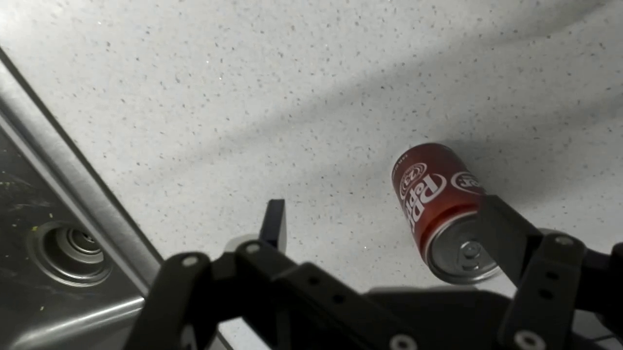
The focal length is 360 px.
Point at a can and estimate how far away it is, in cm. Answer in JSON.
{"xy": [440, 191], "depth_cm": 22.2}
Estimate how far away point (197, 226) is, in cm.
32.6
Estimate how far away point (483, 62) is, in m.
0.261
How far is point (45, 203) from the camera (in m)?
0.468
